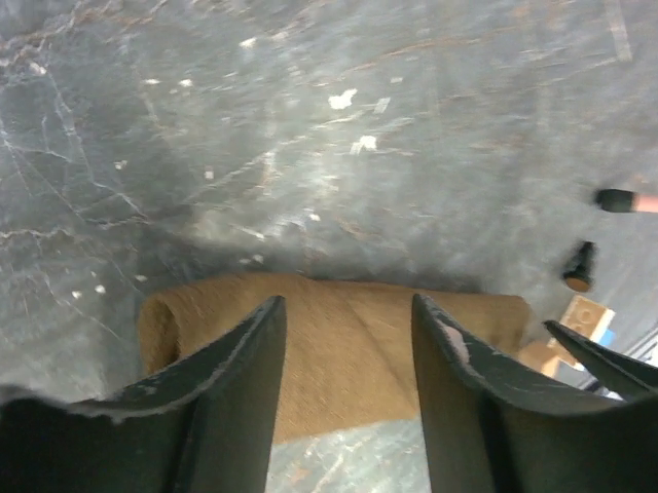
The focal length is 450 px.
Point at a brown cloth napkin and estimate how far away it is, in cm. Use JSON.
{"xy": [350, 374], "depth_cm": 20.4}
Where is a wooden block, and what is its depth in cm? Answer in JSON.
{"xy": [586, 317], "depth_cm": 41.7}
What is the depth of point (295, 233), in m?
0.198
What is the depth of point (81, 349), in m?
0.159
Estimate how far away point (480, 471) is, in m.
0.073
